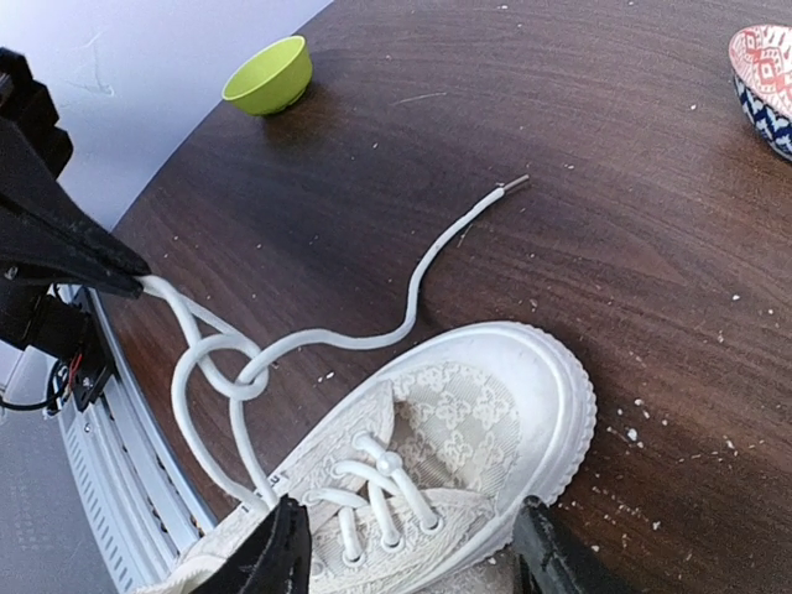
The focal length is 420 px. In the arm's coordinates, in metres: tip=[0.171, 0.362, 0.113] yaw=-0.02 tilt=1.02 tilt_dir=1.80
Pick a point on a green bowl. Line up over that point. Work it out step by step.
Green bowl: at (270, 81)
Where the gripper would land: (468, 519)
Gap right in the picture: about -0.160 m
Gap up in the picture: about 0.386 m
Picture right, in the arm's axes = (cos(yaw), sin(yaw)) = (cos(-0.02), sin(-0.02)) = (1.000, -0.020)
Picture up, in the arm's axes = (-sin(yaw), cos(yaw)) = (0.020, 1.000)
Move = gap right * picture right + gap up * picture up = -0.160 * (1.000, -0.020) + 0.386 * (0.020, 1.000) = (-0.152, 0.389) m
Goal = tip + move = (0.171, 0.362) + (-0.152, 0.389) = (0.019, 0.751) m
Distance to move = sqrt((-0.152)^2 + 0.389^2) = 0.418 m
Lined up before the move (within 0.02 m)? 0.418 >= 0.02, so no
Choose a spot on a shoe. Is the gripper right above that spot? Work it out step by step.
Shoe: at (389, 504)
Where the gripper would land: (468, 519)
Gap right in the picture: about -0.028 m
Gap up in the picture: about 0.007 m
Picture right, in the arm's axes = (cos(yaw), sin(yaw)) = (cos(-0.02), sin(-0.02)) = (1.000, -0.020)
Picture up, in the arm's axes = (-sin(yaw), cos(yaw)) = (0.020, 1.000)
Move = gap right * picture right + gap up * picture up = -0.028 * (1.000, -0.020) + 0.007 * (0.020, 1.000) = (-0.028, 0.008) m
Goal = tip + move = (0.171, 0.362) + (-0.028, 0.008) = (0.143, 0.370) m
Distance to move = sqrt((-0.028)^2 + 0.008^2) = 0.029 m
Lined up (within 0.02 m)? 0.029 >= 0.02, so no
